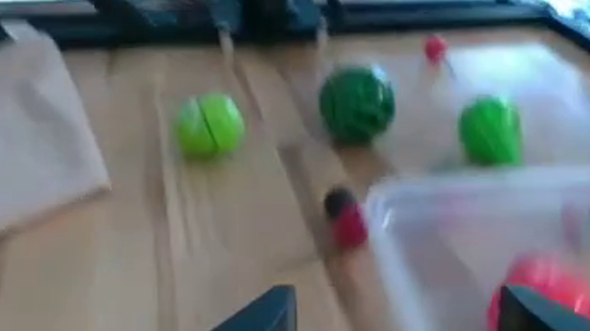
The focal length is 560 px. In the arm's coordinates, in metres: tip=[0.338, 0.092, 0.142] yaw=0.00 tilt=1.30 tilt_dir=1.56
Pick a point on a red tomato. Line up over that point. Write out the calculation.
Red tomato: pixel (541, 273)
Spot straight below the gripper: below the image
Error right in the image: about 0.095 m
Error up in the image: about 0.144 m
Image right, in the arm's axes = (cos(yaw), sin(yaw)) = (cos(0.00), sin(0.00)) = (1.000, 0.000)
Image up, in the arm's axes = (-sin(yaw), cos(yaw)) = (0.000, 1.000)
Move = error right * image right + error up * image up = 0.095 * (1.000, 0.000) + 0.144 * (0.000, 1.000) = (0.095, 0.144) m
Target = tip + move = (0.338, 0.092) + (0.095, 0.144) = (0.433, 0.236) m
Distance to move = sqrt(0.095^2 + 0.144^2) = 0.173 m
Lined up before the move (within 0.02 m)? 0.173 >= 0.02, so no
